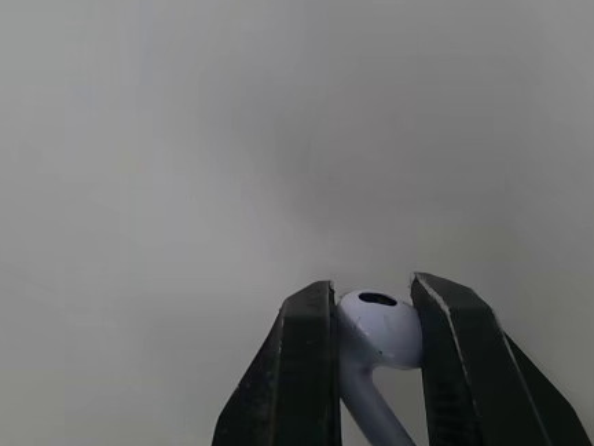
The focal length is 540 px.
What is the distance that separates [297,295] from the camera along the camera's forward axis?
80 mm

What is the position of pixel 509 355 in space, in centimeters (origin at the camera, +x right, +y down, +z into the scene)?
(2.8, 1.8, 6.9)

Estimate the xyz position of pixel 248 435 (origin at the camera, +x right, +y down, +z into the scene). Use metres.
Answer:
(-0.006, 0.025, 0.062)

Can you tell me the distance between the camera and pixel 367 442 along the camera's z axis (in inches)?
3.37

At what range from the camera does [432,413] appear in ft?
0.26

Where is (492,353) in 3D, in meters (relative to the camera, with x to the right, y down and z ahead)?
(0.026, 0.017, 0.068)

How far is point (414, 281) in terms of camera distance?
95 millimetres

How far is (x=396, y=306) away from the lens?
9.0 cm

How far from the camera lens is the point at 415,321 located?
8.8cm

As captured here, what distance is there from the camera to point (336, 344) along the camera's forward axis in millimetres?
71

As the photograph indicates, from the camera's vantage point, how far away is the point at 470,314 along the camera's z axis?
75 millimetres

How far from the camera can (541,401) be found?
63 millimetres
